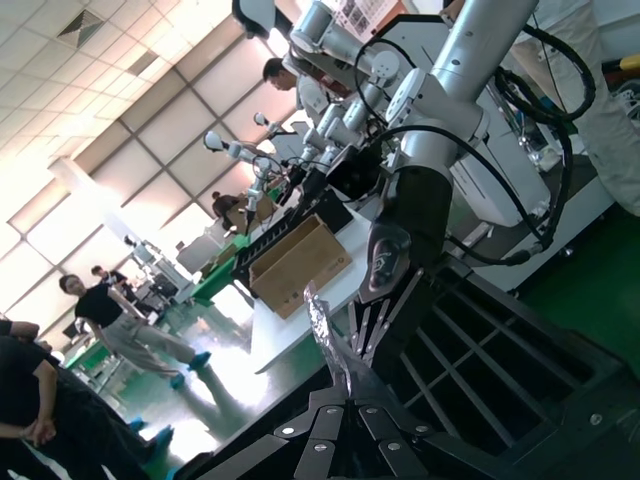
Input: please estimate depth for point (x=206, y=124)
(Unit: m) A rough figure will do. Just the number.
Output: 6.6
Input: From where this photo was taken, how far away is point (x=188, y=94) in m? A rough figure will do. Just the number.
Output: 6.5
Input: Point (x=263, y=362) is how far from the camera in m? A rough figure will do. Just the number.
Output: 1.1
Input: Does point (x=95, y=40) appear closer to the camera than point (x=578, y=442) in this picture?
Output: no
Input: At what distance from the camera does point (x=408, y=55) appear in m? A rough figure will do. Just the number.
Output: 1.4
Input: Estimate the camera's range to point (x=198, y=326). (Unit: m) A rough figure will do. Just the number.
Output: 5.0
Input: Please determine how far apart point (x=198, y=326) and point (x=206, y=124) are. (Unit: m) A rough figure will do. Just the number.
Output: 3.4
